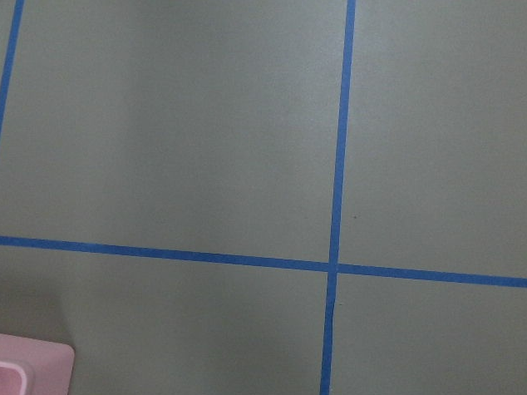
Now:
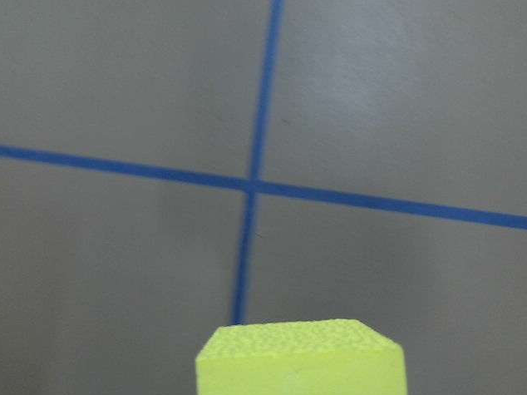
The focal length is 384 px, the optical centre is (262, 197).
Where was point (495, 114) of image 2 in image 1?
[517, 211]
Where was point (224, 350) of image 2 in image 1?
out of view
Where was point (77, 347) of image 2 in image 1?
out of view
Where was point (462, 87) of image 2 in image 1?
[492, 193]
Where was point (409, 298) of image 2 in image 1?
[470, 349]
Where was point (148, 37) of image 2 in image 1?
[259, 169]
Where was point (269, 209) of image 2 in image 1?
[366, 294]
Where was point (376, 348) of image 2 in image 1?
out of view
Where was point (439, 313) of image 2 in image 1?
[491, 357]
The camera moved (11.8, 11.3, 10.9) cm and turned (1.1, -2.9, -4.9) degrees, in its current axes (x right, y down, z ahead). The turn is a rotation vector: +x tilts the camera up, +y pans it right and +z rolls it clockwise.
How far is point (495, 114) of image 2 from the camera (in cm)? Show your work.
In image 1: (517, 211)
Lens distortion: small
Corrected for the turn = (517, 211) rotated by (-1.1, 2.9, 4.9) degrees = (544, 242)
Shift in y = 242 - 114 = 128 px
Pixels from centre = 242 - 197 = 45 px
Depth = (focal length × move down - pixels from centre × move ahead) / shift = (384 × 11.3 - 45 × 10.9) / 128 = (4339.2 - 490.5) / 128 = 3848.7 / 128 = 30.1 cm
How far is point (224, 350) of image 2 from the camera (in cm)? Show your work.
In image 1: out of view, so can't triangulate
Depth by eye ≈ 11.2 cm
